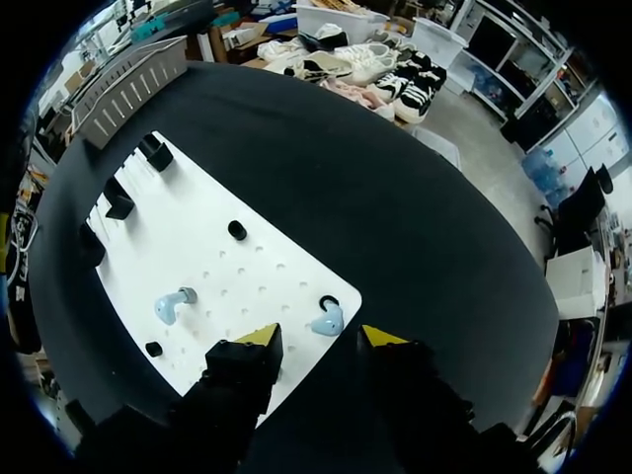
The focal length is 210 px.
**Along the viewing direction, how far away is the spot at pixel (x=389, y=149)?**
18.4 cm or so.

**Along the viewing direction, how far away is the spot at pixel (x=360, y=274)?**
15.1 cm or so.

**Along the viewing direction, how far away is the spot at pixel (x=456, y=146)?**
123.9 cm or so.

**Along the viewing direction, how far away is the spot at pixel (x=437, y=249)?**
16.2 cm or so.

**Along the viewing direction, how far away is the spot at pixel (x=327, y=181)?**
16.8 cm or so.

